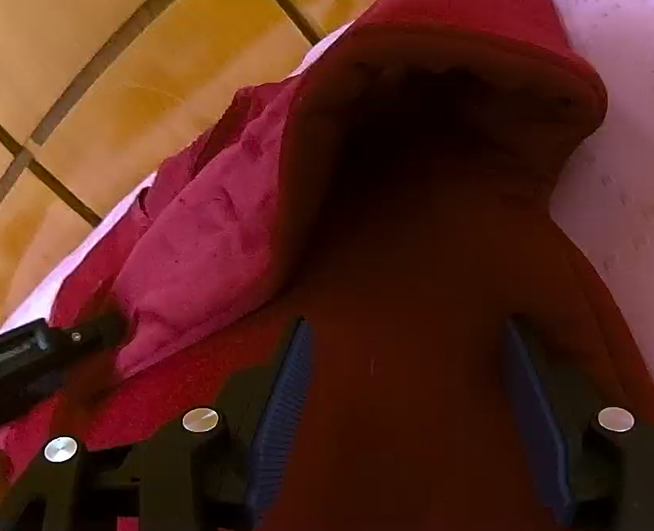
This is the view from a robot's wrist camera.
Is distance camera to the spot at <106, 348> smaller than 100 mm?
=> No
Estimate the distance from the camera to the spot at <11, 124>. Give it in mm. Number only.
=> 494
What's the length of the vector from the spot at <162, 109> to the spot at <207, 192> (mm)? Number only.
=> 315
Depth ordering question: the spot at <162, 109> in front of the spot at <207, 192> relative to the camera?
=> No
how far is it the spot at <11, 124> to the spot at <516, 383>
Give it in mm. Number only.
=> 618
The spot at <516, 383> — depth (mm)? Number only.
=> 98
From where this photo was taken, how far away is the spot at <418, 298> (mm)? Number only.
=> 131
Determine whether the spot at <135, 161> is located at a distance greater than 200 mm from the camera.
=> Yes
